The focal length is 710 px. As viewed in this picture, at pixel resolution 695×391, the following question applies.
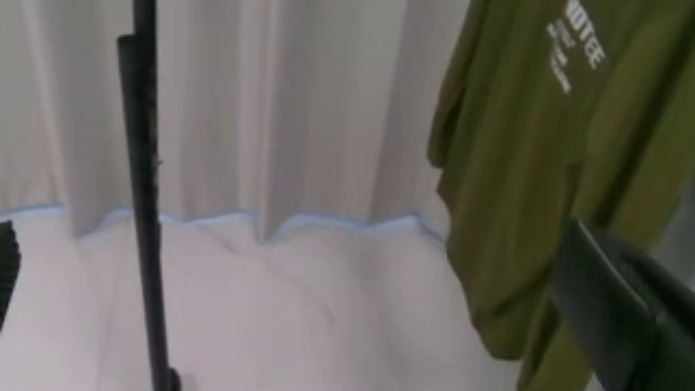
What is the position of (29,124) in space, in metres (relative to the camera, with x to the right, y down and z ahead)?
(-0.644, -0.148, 1.365)

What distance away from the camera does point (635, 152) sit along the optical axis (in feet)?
1.984

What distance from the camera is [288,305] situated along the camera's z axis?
142.0cm

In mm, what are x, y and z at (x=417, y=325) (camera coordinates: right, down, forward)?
(137, 261, 1432)

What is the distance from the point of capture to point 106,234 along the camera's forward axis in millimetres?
1520

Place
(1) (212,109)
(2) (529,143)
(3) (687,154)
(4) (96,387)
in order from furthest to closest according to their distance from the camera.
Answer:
(1) (212,109)
(4) (96,387)
(2) (529,143)
(3) (687,154)

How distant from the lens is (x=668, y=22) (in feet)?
1.840

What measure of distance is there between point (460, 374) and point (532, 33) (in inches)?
30.67

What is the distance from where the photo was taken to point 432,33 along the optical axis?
139.4 centimetres

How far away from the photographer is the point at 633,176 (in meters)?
0.601

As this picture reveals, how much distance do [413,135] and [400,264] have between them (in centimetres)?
28.1

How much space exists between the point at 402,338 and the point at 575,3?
2.780 ft

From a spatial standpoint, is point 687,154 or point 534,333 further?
point 534,333

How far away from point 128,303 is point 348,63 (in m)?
0.639

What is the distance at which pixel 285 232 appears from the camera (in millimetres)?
1613

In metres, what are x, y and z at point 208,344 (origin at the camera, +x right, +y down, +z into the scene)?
(-0.263, 0.283, 1.298)

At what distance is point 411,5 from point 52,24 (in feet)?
2.114

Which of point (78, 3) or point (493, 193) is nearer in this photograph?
point (493, 193)

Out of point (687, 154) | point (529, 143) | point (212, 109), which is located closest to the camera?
point (687, 154)

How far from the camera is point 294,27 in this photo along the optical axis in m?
1.313

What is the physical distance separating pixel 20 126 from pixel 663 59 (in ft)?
3.915

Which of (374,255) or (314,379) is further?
(374,255)

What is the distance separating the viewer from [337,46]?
4.510 ft
